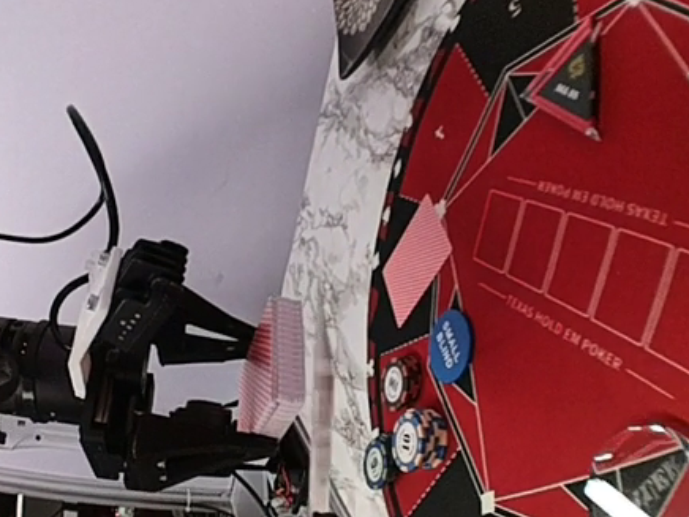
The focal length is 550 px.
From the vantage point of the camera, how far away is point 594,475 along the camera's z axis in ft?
0.719

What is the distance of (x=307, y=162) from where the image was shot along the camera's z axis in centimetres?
78.0

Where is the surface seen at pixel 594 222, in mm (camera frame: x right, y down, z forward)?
(125, -18, 254)

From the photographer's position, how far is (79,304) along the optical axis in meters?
0.744

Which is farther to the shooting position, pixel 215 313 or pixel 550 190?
pixel 215 313

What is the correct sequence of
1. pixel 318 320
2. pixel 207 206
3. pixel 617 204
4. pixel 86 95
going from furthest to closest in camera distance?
pixel 207 206 > pixel 86 95 > pixel 318 320 > pixel 617 204

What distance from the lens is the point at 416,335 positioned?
399 mm

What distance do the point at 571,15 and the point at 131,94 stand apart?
58.8cm

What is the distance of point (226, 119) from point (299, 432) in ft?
1.408

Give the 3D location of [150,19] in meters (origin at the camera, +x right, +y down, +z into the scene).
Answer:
(-0.259, -0.326, 0.661)

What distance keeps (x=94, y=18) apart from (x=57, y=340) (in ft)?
1.836

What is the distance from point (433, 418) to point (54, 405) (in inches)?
9.22

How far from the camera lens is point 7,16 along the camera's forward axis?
1.943 feet

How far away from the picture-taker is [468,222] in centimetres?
36.1

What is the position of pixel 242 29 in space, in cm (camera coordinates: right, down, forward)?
(-13.7, -31.8, 70.1)

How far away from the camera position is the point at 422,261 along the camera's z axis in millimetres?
409

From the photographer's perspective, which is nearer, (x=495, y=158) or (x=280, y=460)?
(x=495, y=158)

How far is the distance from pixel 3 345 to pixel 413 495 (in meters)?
0.286

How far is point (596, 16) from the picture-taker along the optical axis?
26.0 cm

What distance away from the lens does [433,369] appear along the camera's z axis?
363 mm

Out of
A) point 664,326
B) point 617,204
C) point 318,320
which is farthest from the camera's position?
point 318,320

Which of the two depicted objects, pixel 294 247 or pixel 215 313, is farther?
pixel 294 247

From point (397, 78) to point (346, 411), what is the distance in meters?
0.319
